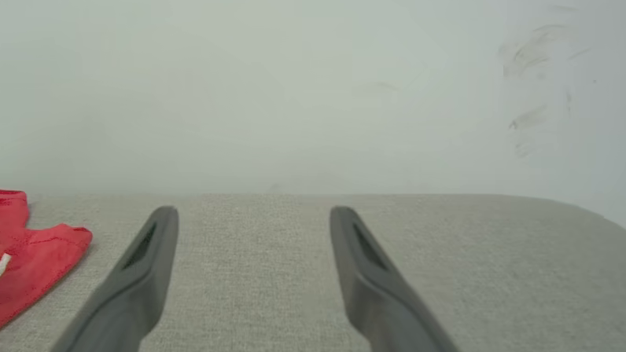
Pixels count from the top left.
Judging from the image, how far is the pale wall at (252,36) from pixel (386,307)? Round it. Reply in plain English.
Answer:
That's roughly 48cm.
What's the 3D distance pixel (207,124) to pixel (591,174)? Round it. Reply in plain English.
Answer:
~59cm
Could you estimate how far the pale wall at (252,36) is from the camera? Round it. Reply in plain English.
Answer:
The camera is 50cm from the pale wall at (252,36).
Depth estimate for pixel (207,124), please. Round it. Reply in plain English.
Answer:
Maybe 54cm.
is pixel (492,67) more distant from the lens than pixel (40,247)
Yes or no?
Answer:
Yes.
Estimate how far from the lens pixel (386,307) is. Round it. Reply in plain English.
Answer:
Estimated at 8cm.
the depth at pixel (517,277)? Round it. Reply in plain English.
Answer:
I'd say 30cm.
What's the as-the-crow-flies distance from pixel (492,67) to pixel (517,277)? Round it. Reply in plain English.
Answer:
About 35cm, straight-line.
